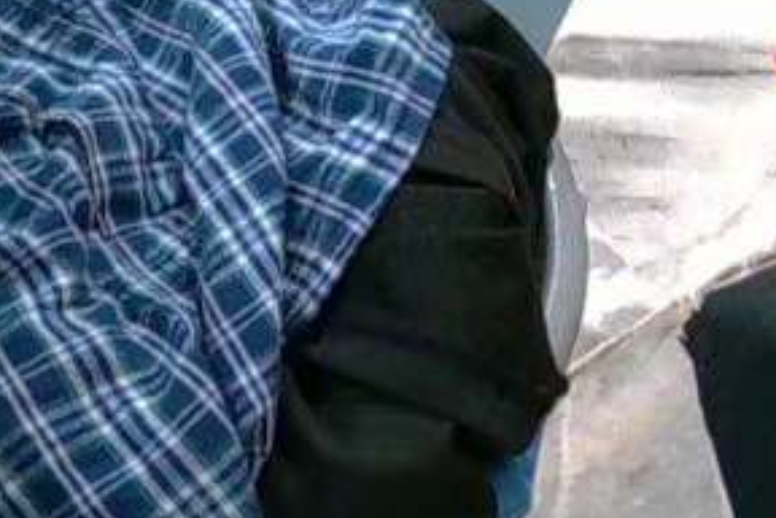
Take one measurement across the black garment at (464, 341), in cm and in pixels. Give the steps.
Actual size ≈ 6.9 cm
Endpoints: (334, 290), (565, 381)
Size in pixels = √((565 - 334)² + (381 - 290)²) = 248 px
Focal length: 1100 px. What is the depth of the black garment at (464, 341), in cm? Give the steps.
Depth = focal length · actual size / size in pixels = 1100 · 6.9 / 248 = 30.6 cm
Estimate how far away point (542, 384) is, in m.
0.294
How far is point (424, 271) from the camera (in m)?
0.292
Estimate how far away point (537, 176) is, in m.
0.374
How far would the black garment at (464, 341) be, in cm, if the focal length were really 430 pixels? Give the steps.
Depth = focal length · actual size / size in pixels = 430 · 6.9 / 248 = 12.0 cm
